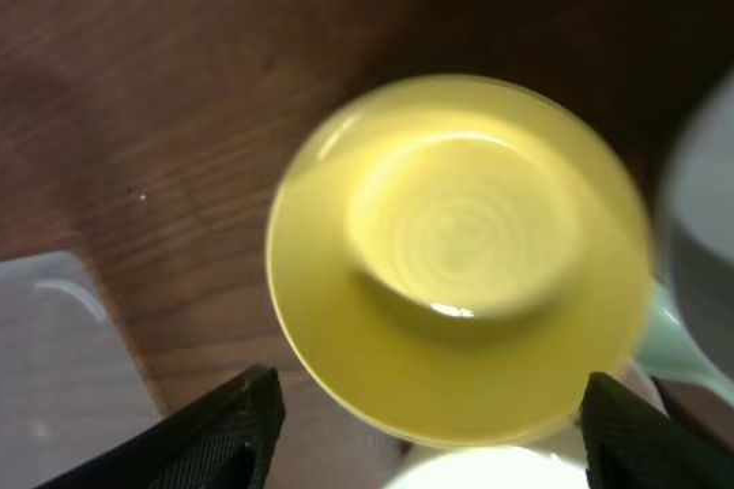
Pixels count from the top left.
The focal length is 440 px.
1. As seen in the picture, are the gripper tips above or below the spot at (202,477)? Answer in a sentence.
The gripper tips appear above the spot at (202,477) in the picture.
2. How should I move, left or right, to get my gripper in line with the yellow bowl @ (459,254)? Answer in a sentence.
To reach the yellow bowl @ (459,254), the hand has to go right.
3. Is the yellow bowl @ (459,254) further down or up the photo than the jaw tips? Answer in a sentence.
In the photo, the yellow bowl @ (459,254) appears further up.
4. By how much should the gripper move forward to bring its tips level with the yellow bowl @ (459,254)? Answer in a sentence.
The approach depth from the fingertips to the yellow bowl @ (459,254) is about 88 mm.
